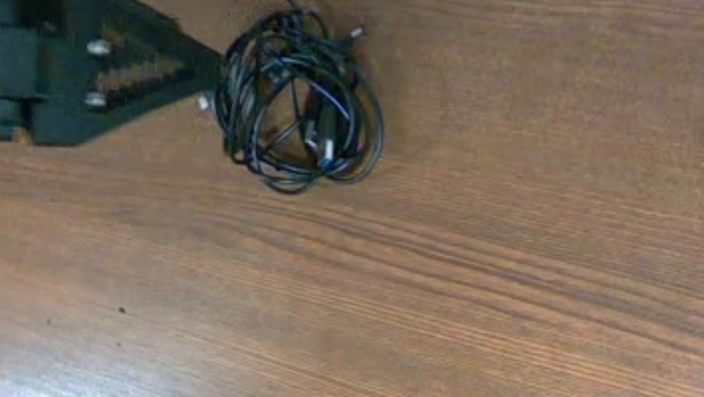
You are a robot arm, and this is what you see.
**Estimate the distance between the camera and the spot at pixel <48, 153>. Report lengths in m. Round it. Format: JSON**
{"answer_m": 0.51}

**depth of the spot at pixel <451, 296>
Report lengths in m. Round it. Format: JSON**
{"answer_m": 0.37}

**Find the distance between the spot at pixel <34, 50> and the spot at pixel <663, 122>. Report lengths in m. Round it. Format: JSON**
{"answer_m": 0.31}

**How far into the scene is the spot at pixel <365, 70>, counting from the camera? Report lengths in m. Round it. Format: JSON**
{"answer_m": 0.42}

**the spot at pixel <34, 50> further than 0.4 meters from cam
Format: JSON**
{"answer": false}

